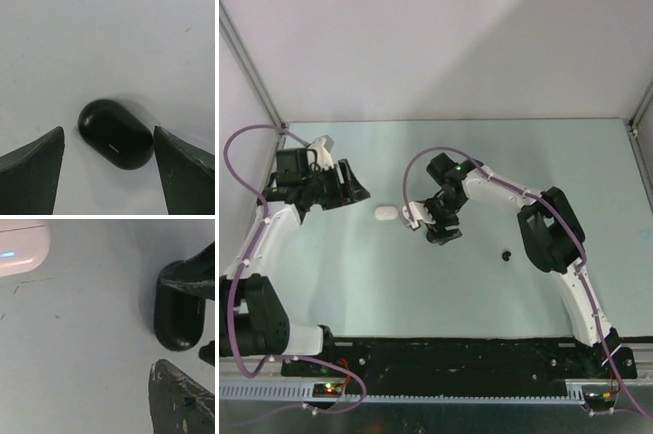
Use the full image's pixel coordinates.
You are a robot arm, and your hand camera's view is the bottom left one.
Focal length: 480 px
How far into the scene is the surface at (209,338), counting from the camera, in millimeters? 402 mm.
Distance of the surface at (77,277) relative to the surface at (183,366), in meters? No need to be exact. 0.12 m.
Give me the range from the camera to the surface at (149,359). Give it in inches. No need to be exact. 15 in.
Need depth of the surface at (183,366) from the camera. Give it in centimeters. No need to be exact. 39 cm.
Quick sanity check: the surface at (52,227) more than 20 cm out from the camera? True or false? True.
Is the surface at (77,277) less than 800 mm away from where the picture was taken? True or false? True.
